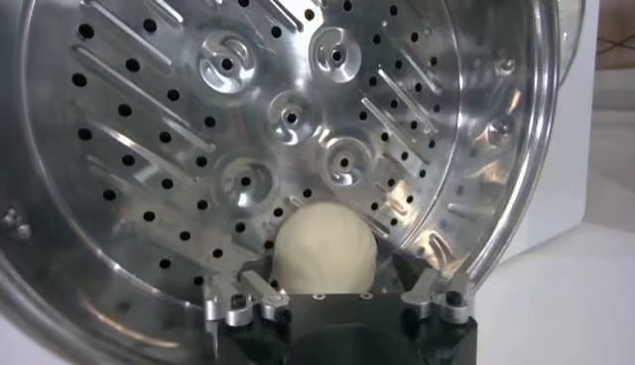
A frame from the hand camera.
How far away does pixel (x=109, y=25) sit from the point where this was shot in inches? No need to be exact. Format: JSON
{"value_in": 7}
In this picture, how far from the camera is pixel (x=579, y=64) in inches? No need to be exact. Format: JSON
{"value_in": 20}
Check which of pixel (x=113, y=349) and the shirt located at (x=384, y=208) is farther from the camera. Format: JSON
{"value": null}
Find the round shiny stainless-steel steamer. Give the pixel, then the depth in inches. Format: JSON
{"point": [180, 150], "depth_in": 8}
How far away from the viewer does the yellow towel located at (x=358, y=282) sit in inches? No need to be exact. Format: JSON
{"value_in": null}
